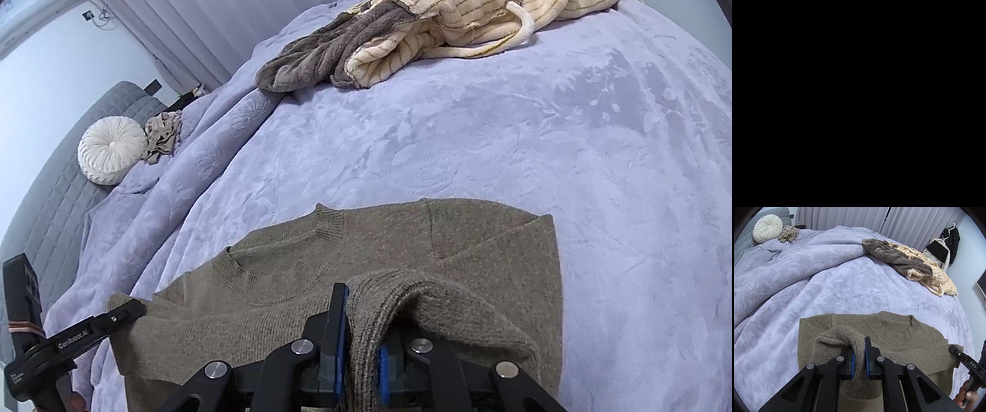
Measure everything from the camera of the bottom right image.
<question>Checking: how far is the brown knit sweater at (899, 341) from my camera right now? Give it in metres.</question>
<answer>0.234 m or so.</answer>
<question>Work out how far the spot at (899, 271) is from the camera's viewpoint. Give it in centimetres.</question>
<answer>39.8 cm or so.</answer>
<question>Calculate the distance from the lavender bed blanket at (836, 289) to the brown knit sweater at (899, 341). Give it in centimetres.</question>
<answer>Around 22.3 cm.</answer>
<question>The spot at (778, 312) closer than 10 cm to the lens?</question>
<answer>no</answer>
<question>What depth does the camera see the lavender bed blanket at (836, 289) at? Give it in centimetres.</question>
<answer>26.6 cm or so.</answer>
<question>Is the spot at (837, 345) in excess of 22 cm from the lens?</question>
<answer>no</answer>
